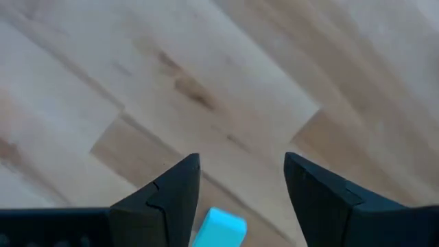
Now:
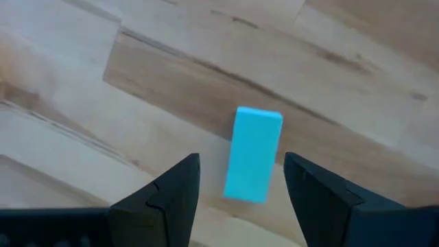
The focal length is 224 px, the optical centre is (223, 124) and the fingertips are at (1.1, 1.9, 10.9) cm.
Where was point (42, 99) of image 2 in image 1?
[18, 152]
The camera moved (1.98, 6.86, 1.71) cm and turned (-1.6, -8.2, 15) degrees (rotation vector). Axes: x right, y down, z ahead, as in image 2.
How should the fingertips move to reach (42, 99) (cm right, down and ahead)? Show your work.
In image 1: (18, 152)
Lens distortion: small
Without the rotation = (18, 152) rotated by (1.6, 8.2, -15) degrees = (82, 186)
Disparity in y = 186 - 99 = 87 px
Pixels from centre = 186 - 124 = 62 px
Depth = (focal length * move down - pixels from centre * move ahead) / disparity = (224 * 6.86 - 62 * 1.71) / 87 = (1536.64 - 106.02) / 87 = 1430.62 / 87 = 16.4 cm
Right of the camera ≈ -13.5 cm
Down from the camera ≈ -1.9 cm
From the fingertips = (right, down, depth) - fingertips = (-13.5, -1.9, 16.4) - (1.1, 1.9, 10.9) = (-14.6, -3.8, 5.5) cm
Between the fingers? no
